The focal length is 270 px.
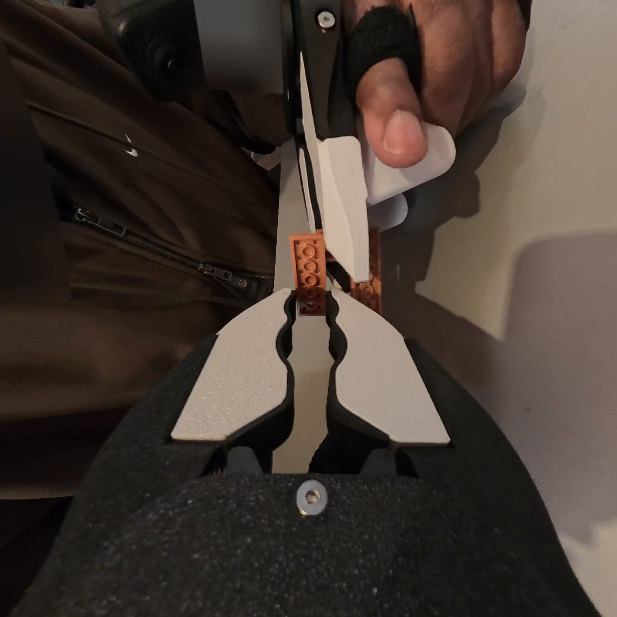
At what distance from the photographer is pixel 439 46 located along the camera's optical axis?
10.1 centimetres

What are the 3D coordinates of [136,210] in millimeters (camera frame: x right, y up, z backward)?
(-155, 89, -246)

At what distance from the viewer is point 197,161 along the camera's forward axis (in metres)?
0.275

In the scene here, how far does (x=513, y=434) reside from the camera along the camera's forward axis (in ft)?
0.436

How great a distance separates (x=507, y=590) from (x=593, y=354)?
12.4 cm

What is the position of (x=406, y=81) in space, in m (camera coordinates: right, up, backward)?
(0.034, 0.080, -0.095)

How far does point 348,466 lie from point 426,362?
15.1cm

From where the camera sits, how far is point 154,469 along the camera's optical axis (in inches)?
2.26

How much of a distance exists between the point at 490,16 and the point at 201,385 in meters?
0.179

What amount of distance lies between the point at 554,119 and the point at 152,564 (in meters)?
0.225

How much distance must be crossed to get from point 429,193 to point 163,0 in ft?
0.551

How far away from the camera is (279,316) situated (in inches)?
4.16

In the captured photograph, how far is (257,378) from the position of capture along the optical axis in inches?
3.11

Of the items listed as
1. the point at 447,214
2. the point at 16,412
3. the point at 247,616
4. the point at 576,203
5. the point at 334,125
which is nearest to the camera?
the point at 247,616

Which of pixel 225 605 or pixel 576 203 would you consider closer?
pixel 225 605

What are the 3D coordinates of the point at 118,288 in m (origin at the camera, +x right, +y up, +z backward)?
(-0.166, 0.017, -0.239)

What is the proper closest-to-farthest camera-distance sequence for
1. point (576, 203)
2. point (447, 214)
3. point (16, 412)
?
point (576, 203), point (447, 214), point (16, 412)

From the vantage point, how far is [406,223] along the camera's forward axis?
0.191 m

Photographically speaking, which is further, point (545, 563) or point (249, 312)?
point (249, 312)

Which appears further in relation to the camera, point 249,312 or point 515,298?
point 515,298

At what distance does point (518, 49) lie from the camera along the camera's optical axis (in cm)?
11.5

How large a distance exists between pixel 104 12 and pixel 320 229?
0.130 meters

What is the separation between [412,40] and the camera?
0.321 ft
